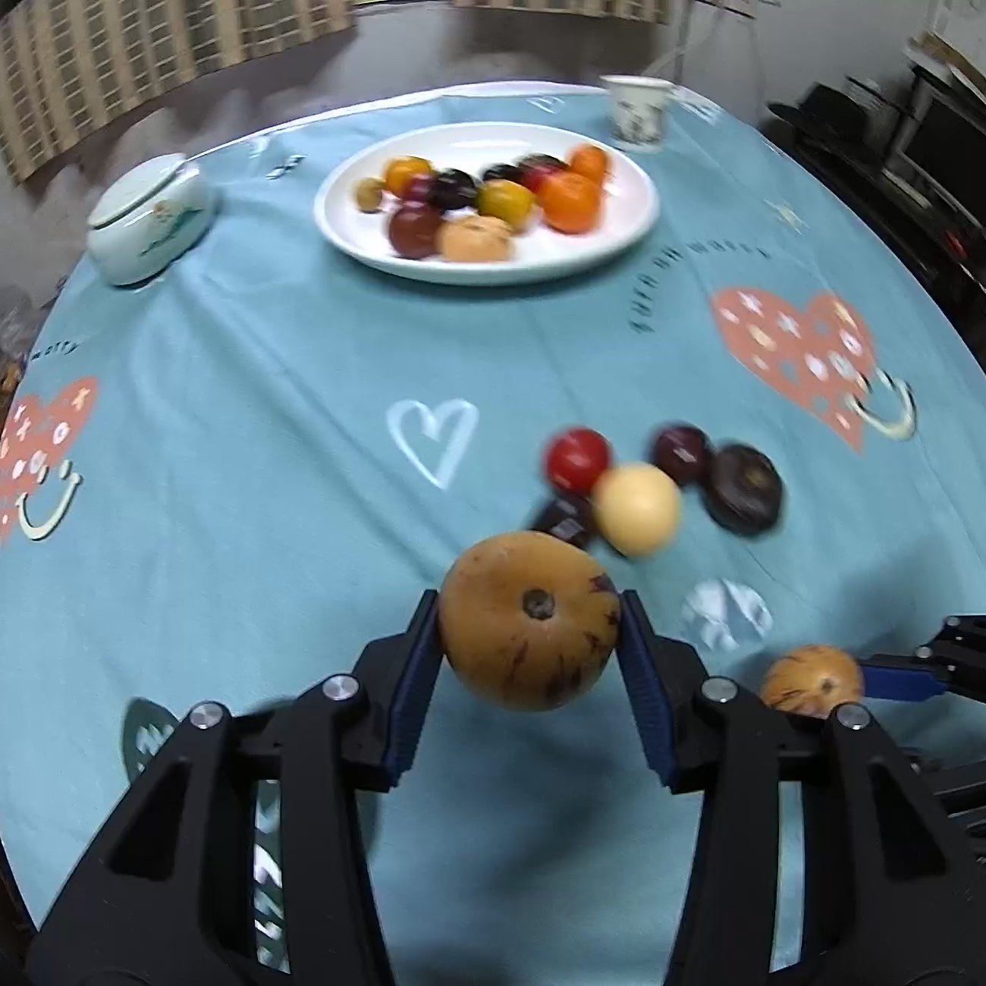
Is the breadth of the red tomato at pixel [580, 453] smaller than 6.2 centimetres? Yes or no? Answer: yes
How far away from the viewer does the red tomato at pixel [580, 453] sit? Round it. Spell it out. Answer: twenty centimetres
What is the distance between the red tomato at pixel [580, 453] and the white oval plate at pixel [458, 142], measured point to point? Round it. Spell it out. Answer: thirty-five centimetres
